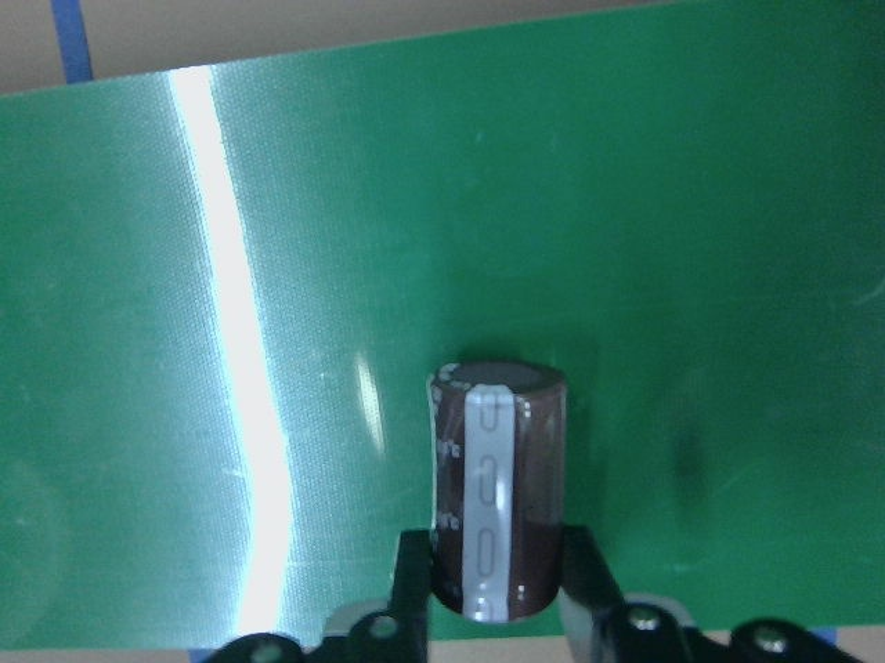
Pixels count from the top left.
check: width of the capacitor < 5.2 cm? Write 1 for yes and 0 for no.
1
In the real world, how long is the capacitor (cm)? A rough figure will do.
The longest visible dimension of the capacitor is 6 cm.
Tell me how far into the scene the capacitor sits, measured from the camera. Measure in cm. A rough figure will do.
The z-distance from the camera to the capacitor is 13 cm.
